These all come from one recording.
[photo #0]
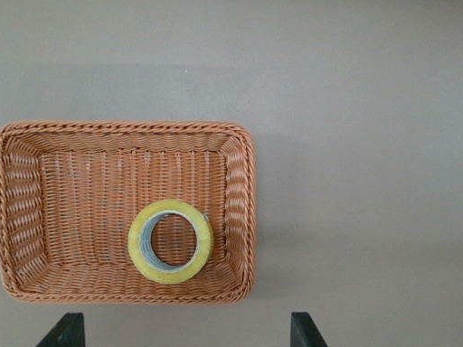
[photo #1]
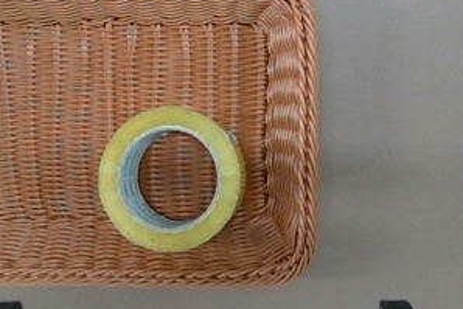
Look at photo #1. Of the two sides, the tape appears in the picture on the left.
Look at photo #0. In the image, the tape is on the left.
